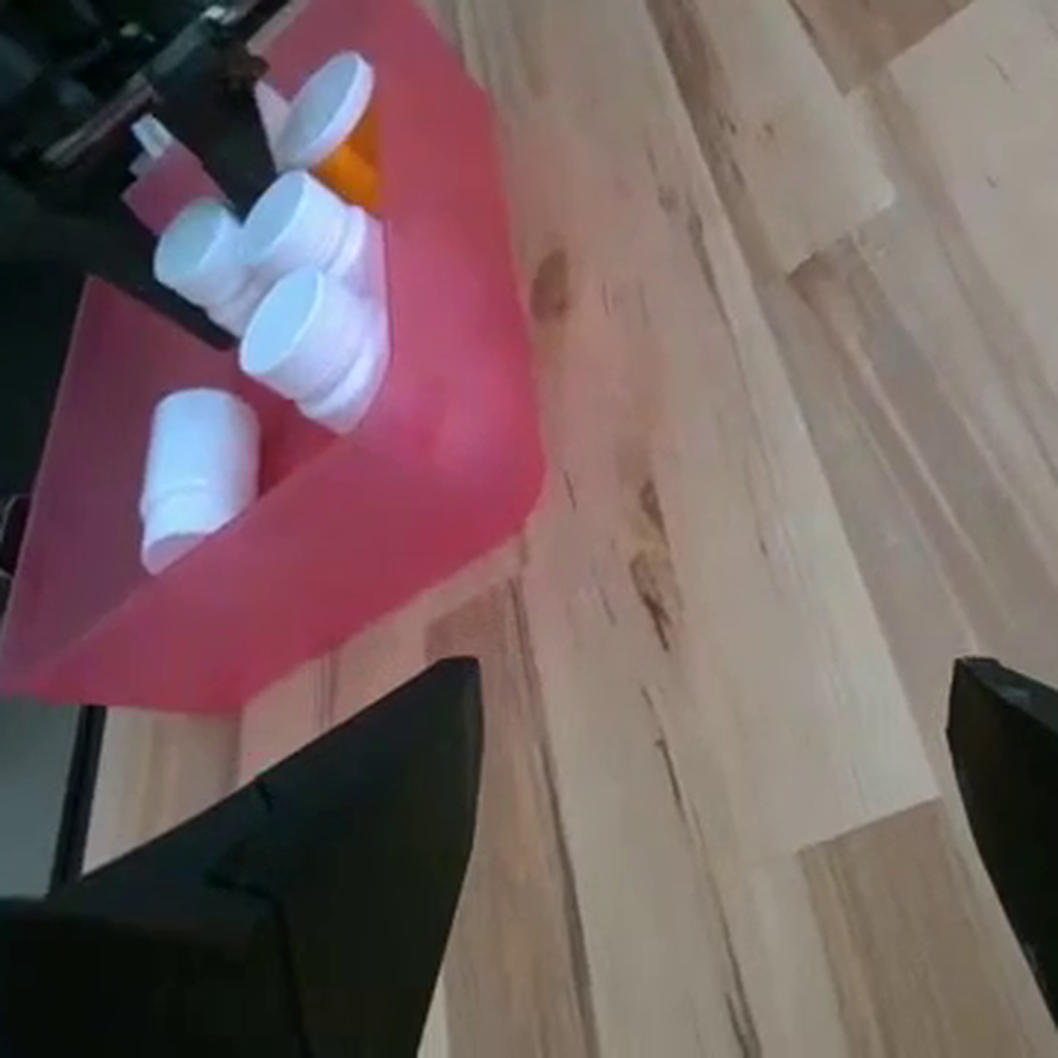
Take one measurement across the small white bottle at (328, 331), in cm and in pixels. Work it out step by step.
Actual size ≈ 3.4 cm
Edges: (290, 397), (351, 293)
Size in pixels = √((351 − 290)² + (397 − 293)²) = 121 px
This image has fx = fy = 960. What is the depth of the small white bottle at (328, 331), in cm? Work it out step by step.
Depth = focal length × actual size / size in pixels = 960 × 3.4 / 121 = 27.0 cm
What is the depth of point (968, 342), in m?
0.217
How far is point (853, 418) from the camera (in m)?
0.227
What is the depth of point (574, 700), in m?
0.244
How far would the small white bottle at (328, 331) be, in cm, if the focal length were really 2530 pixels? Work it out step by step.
Depth = focal length × actual size / size in pixels = 2530 × 3.4 / 121 = 71.1 cm
